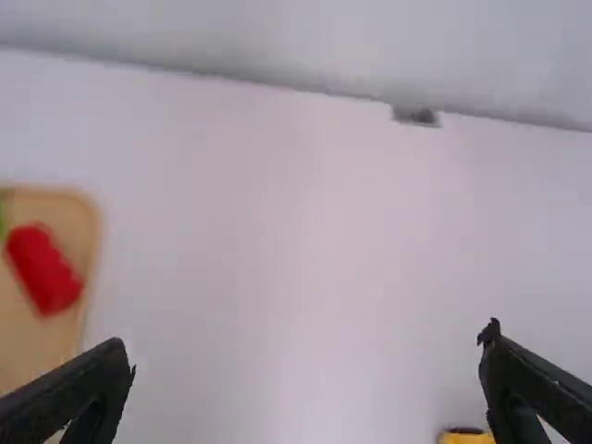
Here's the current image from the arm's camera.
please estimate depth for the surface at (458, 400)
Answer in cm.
32.7 cm
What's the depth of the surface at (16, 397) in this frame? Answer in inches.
2.5 in
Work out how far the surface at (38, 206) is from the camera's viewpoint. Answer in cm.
30.5 cm
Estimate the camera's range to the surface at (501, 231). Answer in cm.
43.1 cm
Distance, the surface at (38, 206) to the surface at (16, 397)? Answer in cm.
30.1 cm
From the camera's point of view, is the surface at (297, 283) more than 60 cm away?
no
